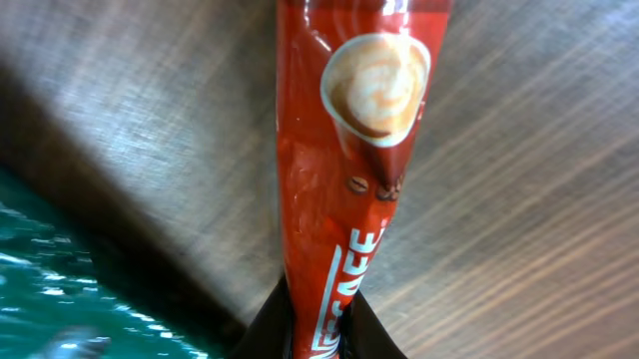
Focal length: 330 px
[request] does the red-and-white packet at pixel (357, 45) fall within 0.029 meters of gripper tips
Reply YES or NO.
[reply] NO.
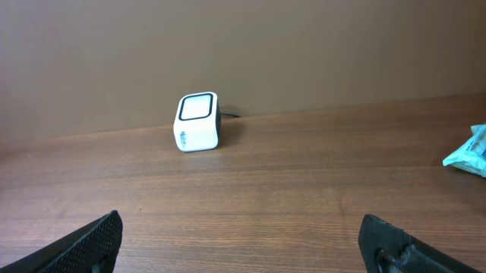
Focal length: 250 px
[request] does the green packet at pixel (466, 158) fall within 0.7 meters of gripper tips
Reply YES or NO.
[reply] YES.
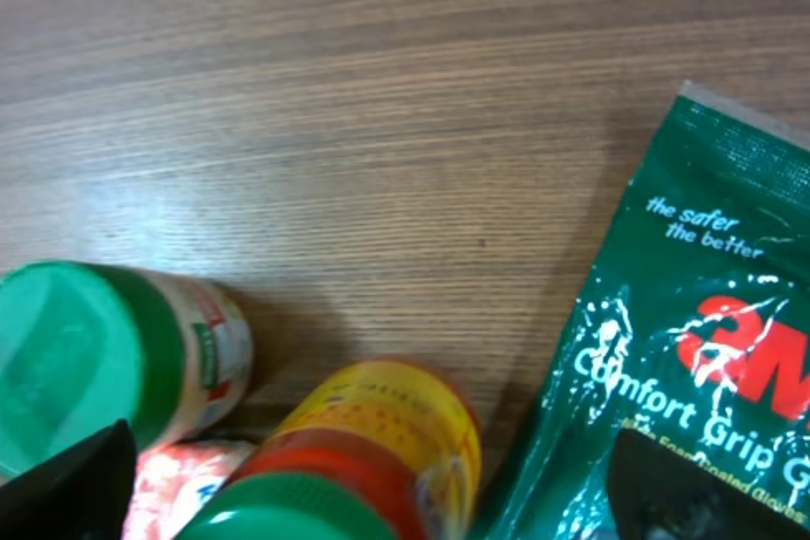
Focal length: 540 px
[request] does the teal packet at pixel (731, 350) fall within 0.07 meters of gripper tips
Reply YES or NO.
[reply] NO.
